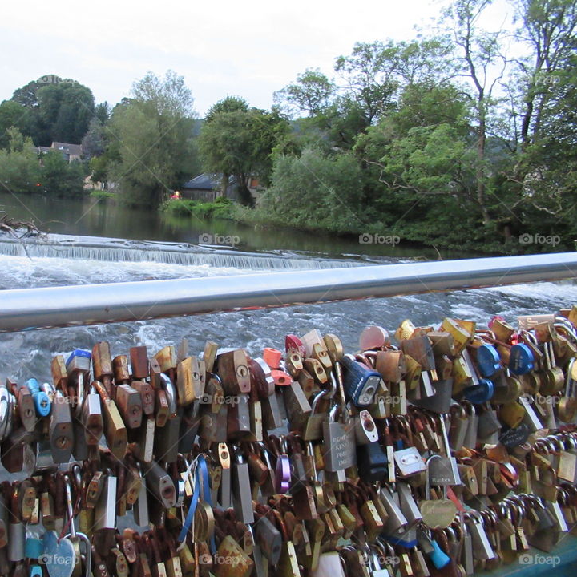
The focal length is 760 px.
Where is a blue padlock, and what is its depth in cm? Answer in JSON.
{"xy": [359, 381], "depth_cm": 71.6}
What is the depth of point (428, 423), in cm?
79.1
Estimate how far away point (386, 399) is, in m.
0.74
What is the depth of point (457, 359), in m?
0.78
